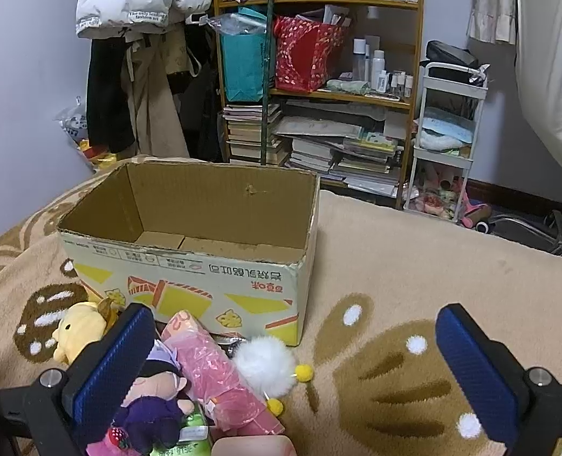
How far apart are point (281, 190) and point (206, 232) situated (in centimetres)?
12.3

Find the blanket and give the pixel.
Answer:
(405, 273)

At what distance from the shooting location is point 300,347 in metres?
0.312

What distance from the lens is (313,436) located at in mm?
238

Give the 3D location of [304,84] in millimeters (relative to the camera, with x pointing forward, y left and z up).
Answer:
(1030, -75, 476)

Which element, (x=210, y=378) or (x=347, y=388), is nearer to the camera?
(x=210, y=378)

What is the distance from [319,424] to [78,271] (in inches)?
11.02

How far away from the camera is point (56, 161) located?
3.750 ft

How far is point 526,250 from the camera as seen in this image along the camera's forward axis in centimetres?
40.0

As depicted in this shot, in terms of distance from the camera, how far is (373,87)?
1.015 metres

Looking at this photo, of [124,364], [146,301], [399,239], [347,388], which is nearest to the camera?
[124,364]

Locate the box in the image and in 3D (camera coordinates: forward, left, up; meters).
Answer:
(190, 278), at (0.270, 0.076, -0.043)

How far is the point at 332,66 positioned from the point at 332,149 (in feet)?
0.977

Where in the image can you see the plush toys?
(146,397)

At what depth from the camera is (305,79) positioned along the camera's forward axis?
1019 millimetres

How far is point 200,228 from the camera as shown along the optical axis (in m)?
0.425

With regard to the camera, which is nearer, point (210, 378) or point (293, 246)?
point (210, 378)

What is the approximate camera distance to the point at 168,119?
1.179 meters

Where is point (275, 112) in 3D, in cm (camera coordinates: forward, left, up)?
(116.0, 2.3, 41.7)

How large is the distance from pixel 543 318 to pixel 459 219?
86.0 cm
